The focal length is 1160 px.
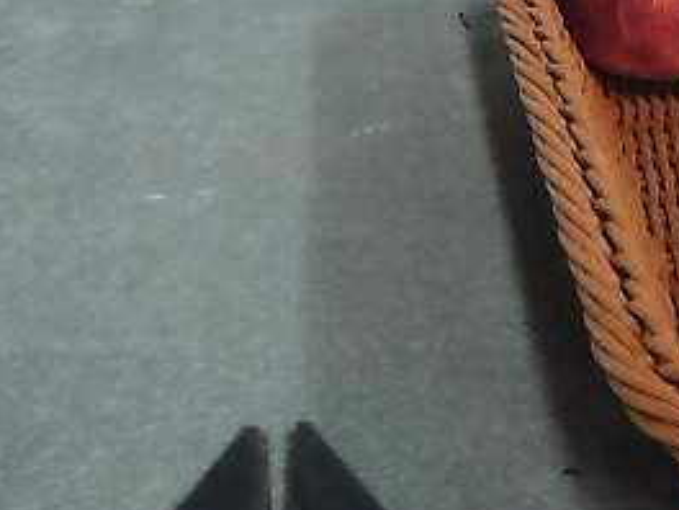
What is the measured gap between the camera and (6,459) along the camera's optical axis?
0.918 feet

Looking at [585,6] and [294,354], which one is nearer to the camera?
[294,354]

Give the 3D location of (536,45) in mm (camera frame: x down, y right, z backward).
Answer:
(-58, 55, -324)

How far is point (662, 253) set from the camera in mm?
326

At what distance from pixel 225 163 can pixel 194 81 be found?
5.9 centimetres

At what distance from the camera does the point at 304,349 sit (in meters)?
0.31

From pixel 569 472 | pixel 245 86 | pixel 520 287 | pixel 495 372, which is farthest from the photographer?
pixel 245 86

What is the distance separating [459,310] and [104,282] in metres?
0.10

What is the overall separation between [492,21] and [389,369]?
0.685ft

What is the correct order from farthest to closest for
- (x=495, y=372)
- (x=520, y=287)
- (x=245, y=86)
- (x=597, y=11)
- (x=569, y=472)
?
(x=245, y=86)
(x=597, y=11)
(x=520, y=287)
(x=495, y=372)
(x=569, y=472)

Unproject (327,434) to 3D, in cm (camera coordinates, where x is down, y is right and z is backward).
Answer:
(4.3, -0.3, -28.6)

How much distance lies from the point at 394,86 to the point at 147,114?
0.09 metres

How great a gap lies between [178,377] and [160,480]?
35 mm

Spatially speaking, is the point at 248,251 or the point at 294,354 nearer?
the point at 294,354

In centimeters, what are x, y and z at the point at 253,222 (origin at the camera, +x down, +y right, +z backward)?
(-1.0, -2.6, -35.8)

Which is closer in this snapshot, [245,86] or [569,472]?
[569,472]

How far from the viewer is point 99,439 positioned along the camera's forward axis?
0.28 meters

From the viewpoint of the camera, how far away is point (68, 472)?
0.28 metres

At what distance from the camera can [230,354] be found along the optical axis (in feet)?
1.01

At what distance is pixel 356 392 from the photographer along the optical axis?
297 mm

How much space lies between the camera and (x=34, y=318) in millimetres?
322

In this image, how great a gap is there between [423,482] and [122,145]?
0.18 meters

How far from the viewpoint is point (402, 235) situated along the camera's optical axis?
13.83 inches
